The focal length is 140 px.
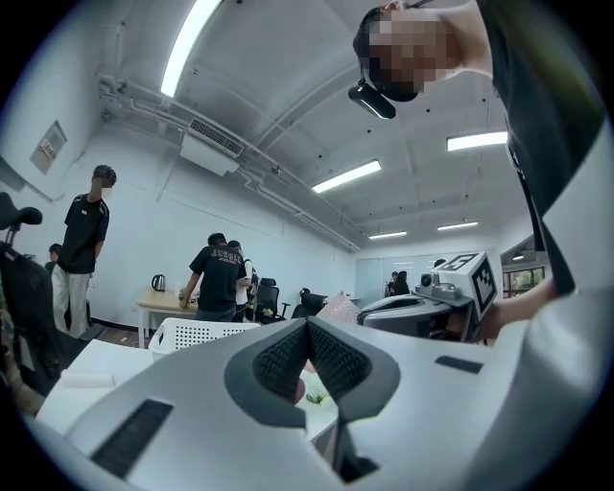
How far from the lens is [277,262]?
3.400 metres

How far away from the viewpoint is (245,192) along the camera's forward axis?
2917 mm

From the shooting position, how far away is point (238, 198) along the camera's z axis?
2.795 metres

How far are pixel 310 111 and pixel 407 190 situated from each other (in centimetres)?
325.8

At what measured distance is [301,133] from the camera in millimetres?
2235

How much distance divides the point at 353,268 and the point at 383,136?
5333 mm

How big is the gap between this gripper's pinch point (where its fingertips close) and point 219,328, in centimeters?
57.6

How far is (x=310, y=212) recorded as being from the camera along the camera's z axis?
404.3 centimetres

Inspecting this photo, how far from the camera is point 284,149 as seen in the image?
2.595m

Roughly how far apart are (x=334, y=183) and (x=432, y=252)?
453.7cm

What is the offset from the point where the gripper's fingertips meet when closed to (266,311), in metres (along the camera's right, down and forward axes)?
(-0.810, 1.256, 2.569)

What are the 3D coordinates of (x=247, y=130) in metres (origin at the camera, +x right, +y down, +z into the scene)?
(-1.001, -1.966, 1.991)

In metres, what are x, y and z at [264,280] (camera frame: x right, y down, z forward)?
(-0.903, 0.749, 2.977)

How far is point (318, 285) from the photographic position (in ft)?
14.530

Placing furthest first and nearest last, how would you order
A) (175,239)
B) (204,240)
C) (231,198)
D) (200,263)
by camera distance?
1. (231,198)
2. (204,240)
3. (175,239)
4. (200,263)

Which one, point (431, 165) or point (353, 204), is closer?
point (431, 165)

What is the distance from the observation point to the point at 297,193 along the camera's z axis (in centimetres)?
368.8

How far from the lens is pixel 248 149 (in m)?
2.198

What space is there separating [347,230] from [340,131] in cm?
391.5

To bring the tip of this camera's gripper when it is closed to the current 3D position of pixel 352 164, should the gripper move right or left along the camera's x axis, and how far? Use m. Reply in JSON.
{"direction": "right", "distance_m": 1.010}

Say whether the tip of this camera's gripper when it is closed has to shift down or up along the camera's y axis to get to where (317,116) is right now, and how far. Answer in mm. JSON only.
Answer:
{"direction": "up", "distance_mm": 2162}

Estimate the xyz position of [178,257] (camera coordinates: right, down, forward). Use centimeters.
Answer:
(-207.1, 19.4, 189.7)

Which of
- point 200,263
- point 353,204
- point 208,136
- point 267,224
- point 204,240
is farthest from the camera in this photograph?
point 353,204

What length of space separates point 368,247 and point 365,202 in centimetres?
224.9

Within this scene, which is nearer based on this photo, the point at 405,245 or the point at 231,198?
the point at 231,198

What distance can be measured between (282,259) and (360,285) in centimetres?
376.8

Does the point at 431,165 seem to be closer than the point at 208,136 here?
No
